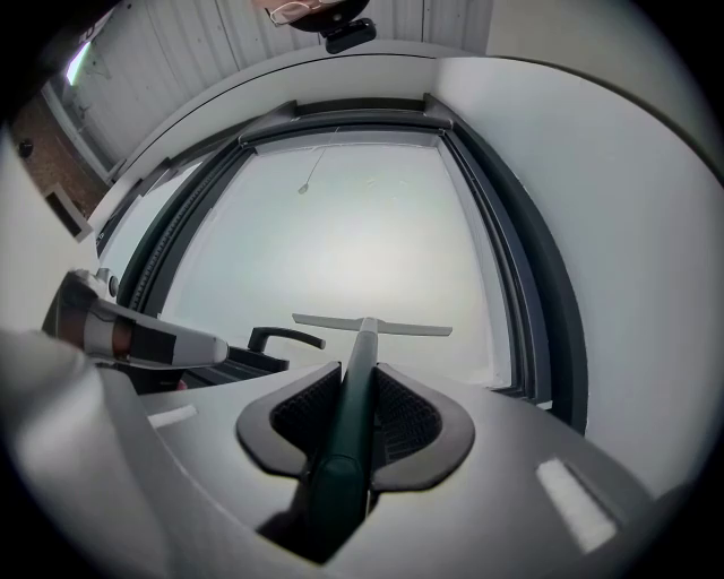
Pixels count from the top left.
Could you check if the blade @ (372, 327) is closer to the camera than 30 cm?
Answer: Yes
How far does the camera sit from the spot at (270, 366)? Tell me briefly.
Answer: 20.2 cm.
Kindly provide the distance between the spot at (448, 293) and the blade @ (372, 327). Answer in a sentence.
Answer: That's roughly 18.3 cm.
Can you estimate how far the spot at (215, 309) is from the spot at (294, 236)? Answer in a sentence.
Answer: I get 22.1 cm.
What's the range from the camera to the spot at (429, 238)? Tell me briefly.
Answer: Roughly 32.8 cm.
